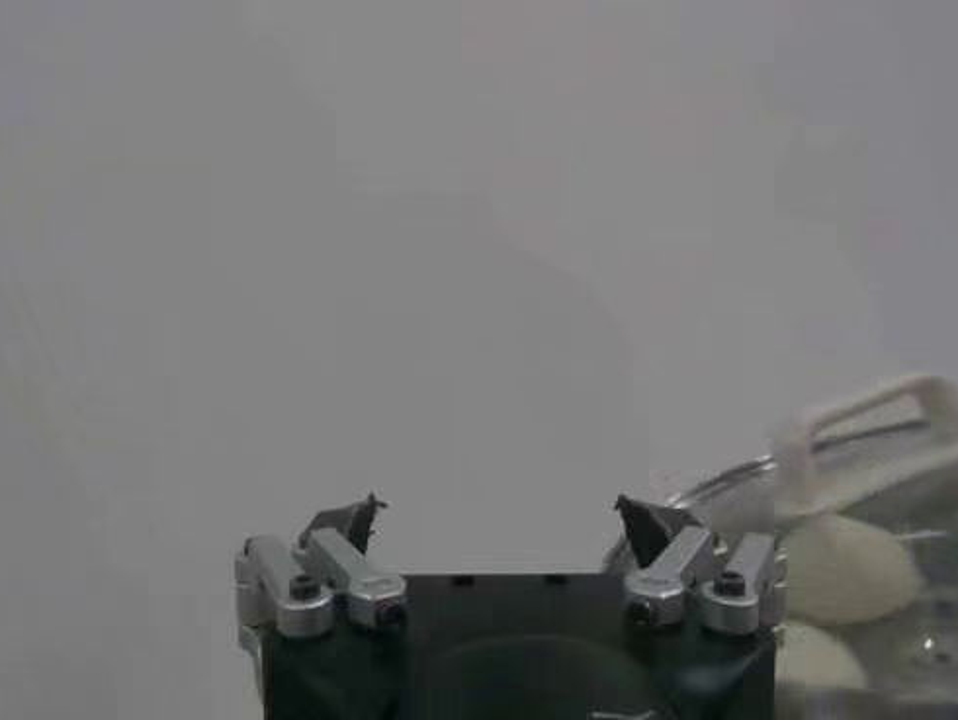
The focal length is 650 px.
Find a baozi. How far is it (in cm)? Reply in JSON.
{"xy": [845, 566], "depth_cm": 35.6}
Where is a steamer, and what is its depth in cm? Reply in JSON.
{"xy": [951, 429], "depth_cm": 38.9}
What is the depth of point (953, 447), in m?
0.386
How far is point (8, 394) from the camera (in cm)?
59.9
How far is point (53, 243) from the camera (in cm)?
59.1
